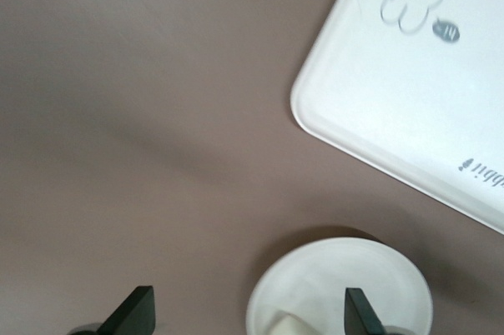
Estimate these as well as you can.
the tray at (433, 97) forward offset from the jaw tips along the approach axis ... 15 centimeters.
